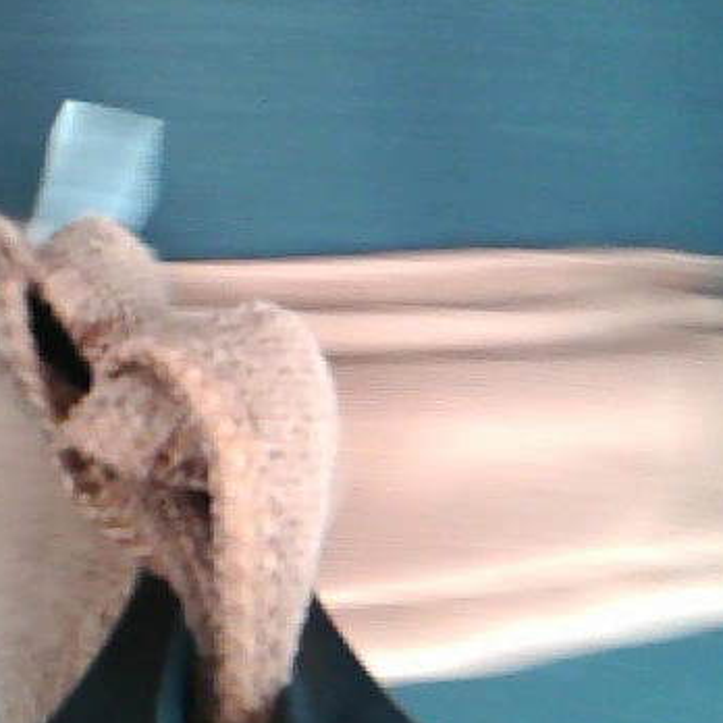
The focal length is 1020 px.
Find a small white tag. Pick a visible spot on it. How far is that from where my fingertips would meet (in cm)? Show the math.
Where the fingertips would meet: at (215, 639), depth ≈ 12.1 cm
Small white tag: at (100, 169), depth ≈ 24.6 cm
Forward = object depth − fingertip depth = 24.6 − 12.1 = 12.5 cm
Right of the fingertips ≈ -2.8 cm
Down from the fingertips ≈ -8.0 cm
Total distance = √(forward² + right² + down²) = √(12.5² + (-2.8)² + (-8.0)²) = 15.1 cm
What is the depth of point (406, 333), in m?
0.27
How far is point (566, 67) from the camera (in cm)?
30.1
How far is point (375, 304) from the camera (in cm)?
27.1
